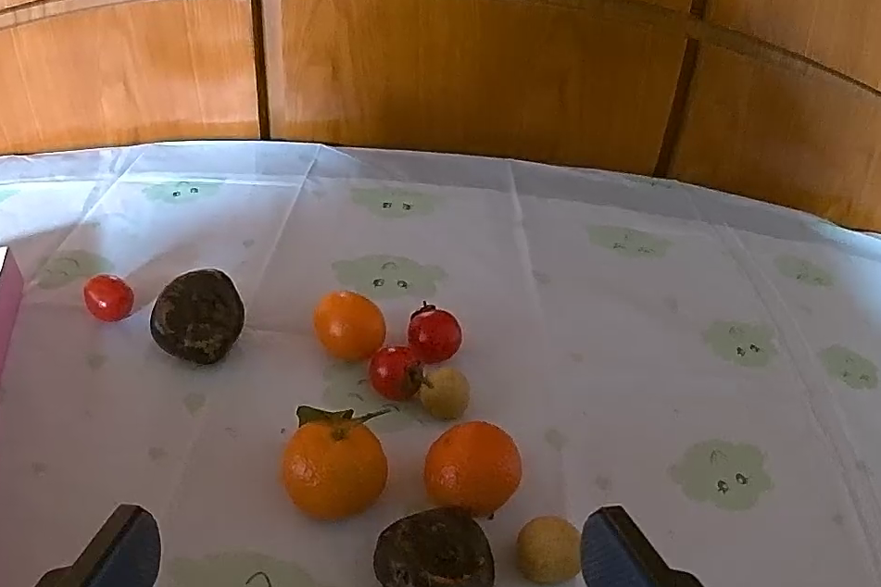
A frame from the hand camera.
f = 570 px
<question>the orange at (471, 468), width
Measure in centimeters. Tell me briefly.</question>
<answer>Approximately 3.9 centimetres.</answer>
<question>Estimate the true distance between the small yellow fruit at (547, 547) and the dark fruit at (434, 559). Measure in centimeters. Tell me briefly.</question>
<answer>About 4.6 centimetres.</answer>
